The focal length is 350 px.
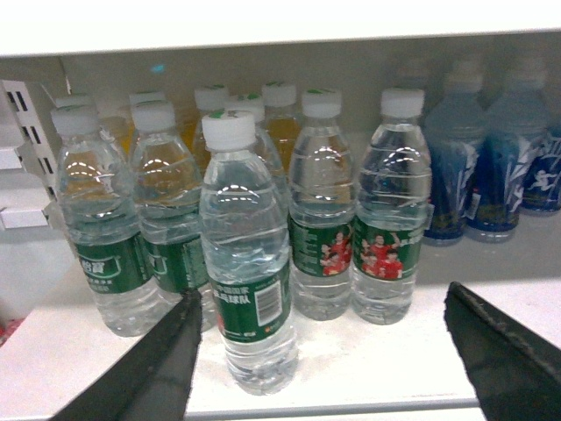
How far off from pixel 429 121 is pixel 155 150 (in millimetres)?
315

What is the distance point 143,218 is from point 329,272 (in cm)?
17.3

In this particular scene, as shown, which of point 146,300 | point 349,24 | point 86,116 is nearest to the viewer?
point 349,24

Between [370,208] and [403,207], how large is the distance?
28 millimetres

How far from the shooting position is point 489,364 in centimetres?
8.2

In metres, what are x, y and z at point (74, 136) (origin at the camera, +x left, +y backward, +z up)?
(0.166, -0.273, 0.064)

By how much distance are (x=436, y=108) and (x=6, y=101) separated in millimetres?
577

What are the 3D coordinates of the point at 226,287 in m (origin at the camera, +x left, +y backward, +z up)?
(0.041, -0.235, -0.046)

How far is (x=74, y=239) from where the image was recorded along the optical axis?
0.301 m

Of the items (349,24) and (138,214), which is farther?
(138,214)

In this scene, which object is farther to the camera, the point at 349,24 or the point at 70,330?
the point at 70,330

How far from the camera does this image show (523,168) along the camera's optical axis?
42.2cm

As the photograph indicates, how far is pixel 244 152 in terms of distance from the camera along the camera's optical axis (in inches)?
8.52

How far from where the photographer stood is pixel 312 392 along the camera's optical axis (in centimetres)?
29.8

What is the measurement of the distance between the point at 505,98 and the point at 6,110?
658 mm

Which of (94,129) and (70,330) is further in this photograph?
(70,330)

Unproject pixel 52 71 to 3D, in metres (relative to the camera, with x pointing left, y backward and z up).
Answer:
(0.294, -0.435, 0.184)

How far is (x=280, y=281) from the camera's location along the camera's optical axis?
0.251 metres

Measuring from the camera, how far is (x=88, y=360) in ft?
1.103

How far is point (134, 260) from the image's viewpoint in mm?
321

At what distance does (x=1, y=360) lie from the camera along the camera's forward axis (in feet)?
1.124

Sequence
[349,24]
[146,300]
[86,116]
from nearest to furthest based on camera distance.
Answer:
[349,24], [86,116], [146,300]

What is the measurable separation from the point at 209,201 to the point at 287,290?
3.70 inches
